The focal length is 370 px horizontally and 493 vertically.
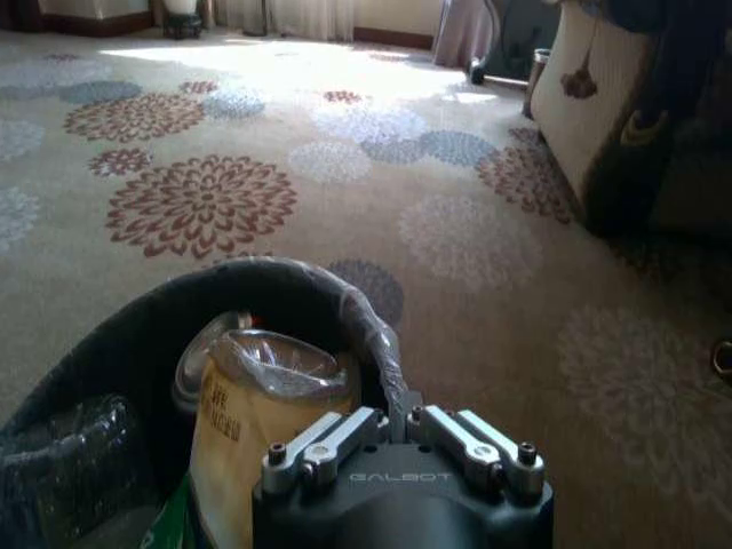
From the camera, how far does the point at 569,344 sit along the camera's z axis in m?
0.859

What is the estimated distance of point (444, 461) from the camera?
0.130 metres

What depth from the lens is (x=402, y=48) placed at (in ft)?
10.988

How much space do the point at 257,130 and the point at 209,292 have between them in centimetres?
154.6

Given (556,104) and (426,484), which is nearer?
(426,484)

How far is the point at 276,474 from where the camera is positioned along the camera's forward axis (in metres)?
0.113

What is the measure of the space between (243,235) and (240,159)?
45.7cm

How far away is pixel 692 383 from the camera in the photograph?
80.5 centimetres

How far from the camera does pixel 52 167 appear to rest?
1284 millimetres

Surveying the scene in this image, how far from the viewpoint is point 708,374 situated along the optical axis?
0.826 m

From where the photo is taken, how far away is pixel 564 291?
1003 mm

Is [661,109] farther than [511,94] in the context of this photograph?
No

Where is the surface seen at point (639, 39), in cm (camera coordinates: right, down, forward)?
(74.6, -50.2, 102.2)

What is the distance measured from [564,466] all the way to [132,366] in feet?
2.211

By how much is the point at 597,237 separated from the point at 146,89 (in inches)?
85.86

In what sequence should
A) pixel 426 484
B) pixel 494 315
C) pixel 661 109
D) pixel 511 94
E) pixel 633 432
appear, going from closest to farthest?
pixel 426 484
pixel 633 432
pixel 494 315
pixel 661 109
pixel 511 94

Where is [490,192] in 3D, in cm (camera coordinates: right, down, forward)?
(44.9, -24.9, 139.1)
